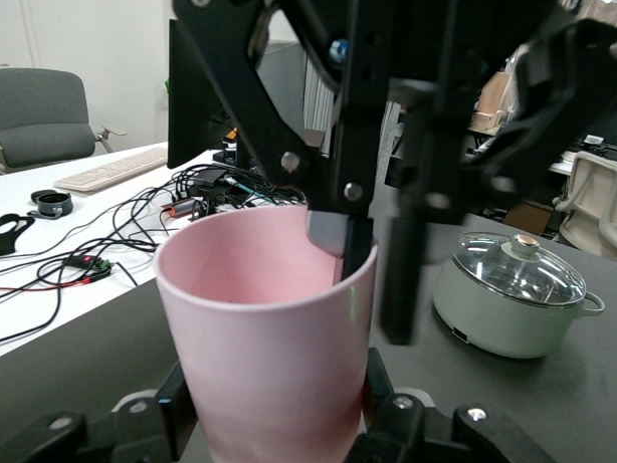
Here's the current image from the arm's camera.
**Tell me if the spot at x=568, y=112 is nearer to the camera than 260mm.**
yes

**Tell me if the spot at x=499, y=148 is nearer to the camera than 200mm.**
yes

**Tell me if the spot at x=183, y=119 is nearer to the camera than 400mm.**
no

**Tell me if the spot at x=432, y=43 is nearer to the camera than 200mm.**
yes

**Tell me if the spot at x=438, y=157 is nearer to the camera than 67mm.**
no

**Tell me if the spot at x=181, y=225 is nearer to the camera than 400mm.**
no

